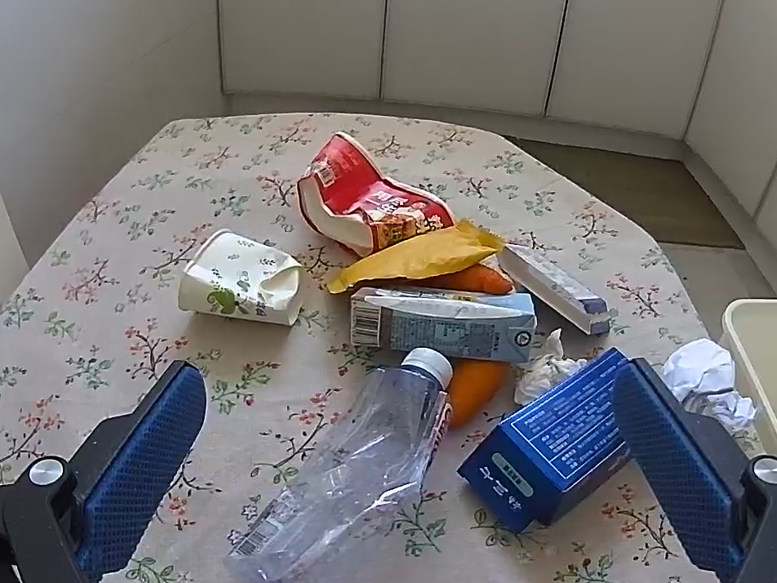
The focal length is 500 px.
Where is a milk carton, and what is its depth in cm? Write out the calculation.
Position in the image: (454, 327)
Opposite edges: (350, 322), (535, 328)
Size in pixels = sqrt((535 - 350)^2 + (328 - 322)^2) = 185 px
Real size: about 11.9 cm
Distance from the camera = focal length * real size / size in pixels = 500 * 11.9 / 185 = 32.2 cm
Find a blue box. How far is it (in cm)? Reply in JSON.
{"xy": [542, 438], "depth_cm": 25.3}
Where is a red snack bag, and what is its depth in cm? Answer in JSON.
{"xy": [367, 201], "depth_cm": 44.5}
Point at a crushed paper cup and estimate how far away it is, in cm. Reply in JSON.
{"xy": [241, 278], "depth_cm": 35.8}
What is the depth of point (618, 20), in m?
1.034
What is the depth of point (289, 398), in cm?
30.9
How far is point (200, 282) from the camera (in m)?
0.328
